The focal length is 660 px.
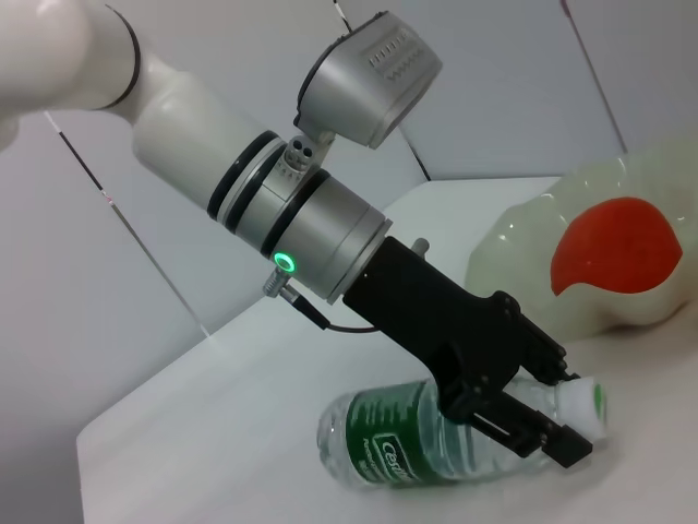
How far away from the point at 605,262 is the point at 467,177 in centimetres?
50.3

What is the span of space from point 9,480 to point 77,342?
186 mm

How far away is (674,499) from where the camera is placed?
31.4cm

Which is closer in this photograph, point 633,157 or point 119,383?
point 633,157

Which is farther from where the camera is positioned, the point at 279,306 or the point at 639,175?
the point at 279,306

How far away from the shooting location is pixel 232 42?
87.5 cm

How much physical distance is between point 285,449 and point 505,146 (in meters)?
0.46

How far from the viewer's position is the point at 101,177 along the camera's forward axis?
825 mm

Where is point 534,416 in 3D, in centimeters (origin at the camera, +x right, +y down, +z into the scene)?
(8.7, 7.5, 32.4)

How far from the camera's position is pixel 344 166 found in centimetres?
96.4

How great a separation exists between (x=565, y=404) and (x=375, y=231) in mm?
136

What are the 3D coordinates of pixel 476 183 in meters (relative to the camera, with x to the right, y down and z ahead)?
(0.159, -0.106, 0.881)

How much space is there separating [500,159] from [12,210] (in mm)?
589

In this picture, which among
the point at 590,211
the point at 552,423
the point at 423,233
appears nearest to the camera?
the point at 552,423

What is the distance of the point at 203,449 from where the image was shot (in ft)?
2.02

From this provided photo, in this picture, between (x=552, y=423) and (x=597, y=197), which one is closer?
(x=552, y=423)

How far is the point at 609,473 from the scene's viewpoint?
0.35 metres

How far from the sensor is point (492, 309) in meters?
0.32

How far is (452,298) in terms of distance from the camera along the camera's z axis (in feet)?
1.06

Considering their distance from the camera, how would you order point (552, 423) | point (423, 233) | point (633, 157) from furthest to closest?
1. point (423, 233)
2. point (633, 157)
3. point (552, 423)

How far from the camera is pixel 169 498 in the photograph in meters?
0.57

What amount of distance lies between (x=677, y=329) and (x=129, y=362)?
2.207ft

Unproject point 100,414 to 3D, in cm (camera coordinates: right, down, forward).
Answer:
(-32.8, 19.3, 85.5)
